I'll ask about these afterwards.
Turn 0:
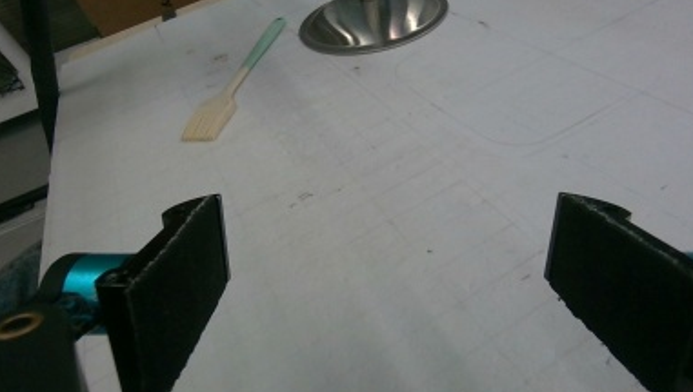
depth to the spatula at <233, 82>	35.2 centimetres
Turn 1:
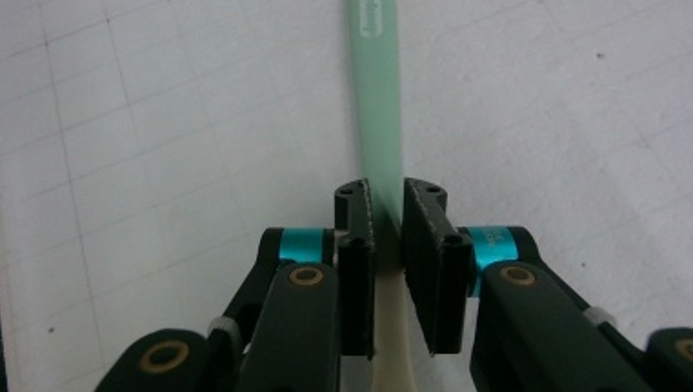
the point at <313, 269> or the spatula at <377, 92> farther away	the spatula at <377, 92>
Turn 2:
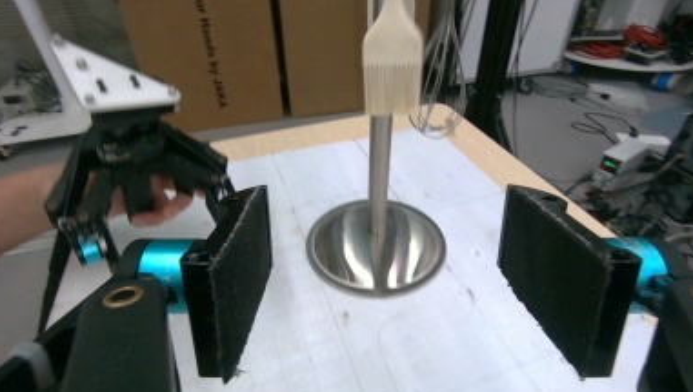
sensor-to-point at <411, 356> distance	32.0 centimetres
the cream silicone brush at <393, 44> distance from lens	29.6 centimetres
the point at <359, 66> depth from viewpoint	199.6 centimetres
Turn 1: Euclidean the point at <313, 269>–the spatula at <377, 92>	7.7 centimetres
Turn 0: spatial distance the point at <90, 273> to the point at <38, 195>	164.6 centimetres
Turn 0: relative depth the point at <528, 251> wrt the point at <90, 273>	11.7 centimetres
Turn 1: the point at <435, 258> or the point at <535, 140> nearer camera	the point at <435, 258>
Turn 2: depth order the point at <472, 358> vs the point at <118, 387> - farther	the point at <472, 358>
